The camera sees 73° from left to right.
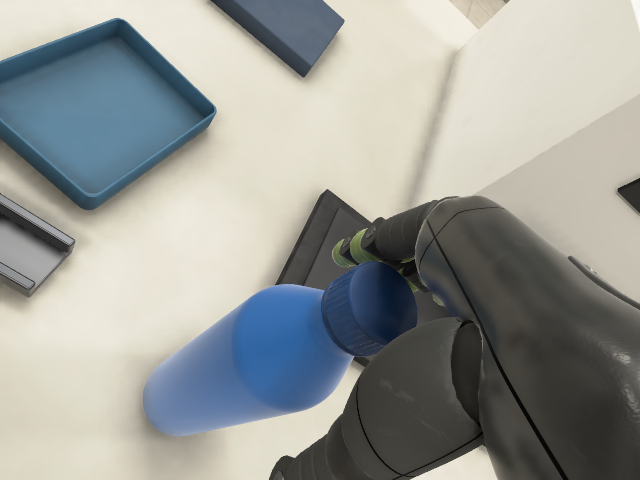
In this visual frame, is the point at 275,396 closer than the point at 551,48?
Yes

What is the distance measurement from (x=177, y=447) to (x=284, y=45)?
50.6 centimetres

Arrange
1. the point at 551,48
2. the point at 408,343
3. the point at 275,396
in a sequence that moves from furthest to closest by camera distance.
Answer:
the point at 551,48 → the point at 275,396 → the point at 408,343

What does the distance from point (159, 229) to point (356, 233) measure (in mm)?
274

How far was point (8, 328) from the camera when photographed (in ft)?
1.058

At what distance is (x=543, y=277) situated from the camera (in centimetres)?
9.2

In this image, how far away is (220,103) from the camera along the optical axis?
524 mm

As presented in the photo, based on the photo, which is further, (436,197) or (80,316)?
(436,197)

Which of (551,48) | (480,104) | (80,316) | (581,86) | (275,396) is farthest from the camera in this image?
(480,104)

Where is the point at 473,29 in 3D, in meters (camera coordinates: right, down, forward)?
(0.374, -0.513, 1.058)

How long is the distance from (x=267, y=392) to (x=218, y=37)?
512 mm

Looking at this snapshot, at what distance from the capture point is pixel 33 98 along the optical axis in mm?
400

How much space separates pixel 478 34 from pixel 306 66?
0.477 m

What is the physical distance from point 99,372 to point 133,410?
0.132ft

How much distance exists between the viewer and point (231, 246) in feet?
1.482

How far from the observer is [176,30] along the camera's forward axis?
1.752ft

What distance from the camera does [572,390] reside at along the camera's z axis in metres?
0.069

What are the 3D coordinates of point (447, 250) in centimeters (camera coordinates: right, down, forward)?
(3.4, 0.3, 11.7)

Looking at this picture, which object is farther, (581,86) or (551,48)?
(551,48)

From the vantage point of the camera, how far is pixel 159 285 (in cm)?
39.5

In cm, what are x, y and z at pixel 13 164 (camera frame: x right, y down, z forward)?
(-26.2, -6.4, 37.1)

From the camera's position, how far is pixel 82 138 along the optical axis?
41.0 cm

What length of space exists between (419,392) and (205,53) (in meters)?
0.549
